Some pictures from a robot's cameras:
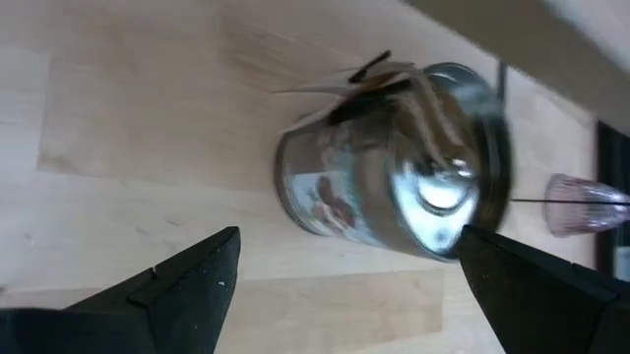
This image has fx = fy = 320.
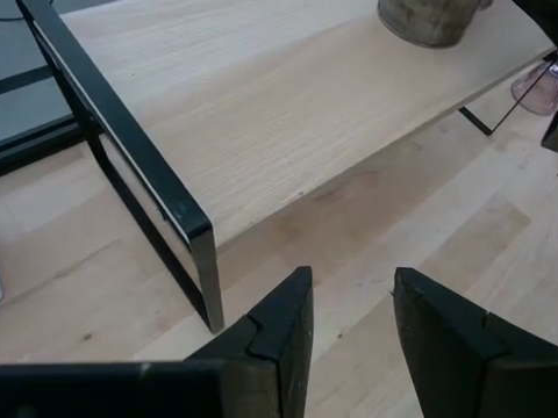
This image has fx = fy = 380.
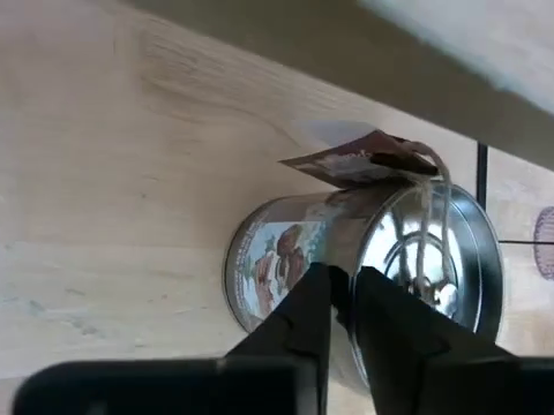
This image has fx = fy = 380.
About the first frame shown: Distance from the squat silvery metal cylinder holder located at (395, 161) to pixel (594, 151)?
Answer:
433mm
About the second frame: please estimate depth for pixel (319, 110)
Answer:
243mm
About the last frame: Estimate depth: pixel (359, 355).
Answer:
96mm
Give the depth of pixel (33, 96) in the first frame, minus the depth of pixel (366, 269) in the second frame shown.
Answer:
-223mm
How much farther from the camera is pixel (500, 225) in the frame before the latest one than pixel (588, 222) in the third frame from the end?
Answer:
64mm
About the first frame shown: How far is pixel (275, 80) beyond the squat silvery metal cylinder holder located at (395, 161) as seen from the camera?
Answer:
73mm
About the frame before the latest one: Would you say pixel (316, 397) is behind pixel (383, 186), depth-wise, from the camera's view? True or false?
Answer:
False
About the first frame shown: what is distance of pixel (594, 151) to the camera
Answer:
395mm
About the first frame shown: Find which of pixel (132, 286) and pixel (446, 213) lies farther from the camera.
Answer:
Pixel (446, 213)
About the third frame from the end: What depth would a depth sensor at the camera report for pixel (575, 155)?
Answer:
369mm
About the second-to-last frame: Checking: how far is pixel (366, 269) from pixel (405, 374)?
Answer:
96mm
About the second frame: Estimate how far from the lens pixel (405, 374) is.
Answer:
305mm
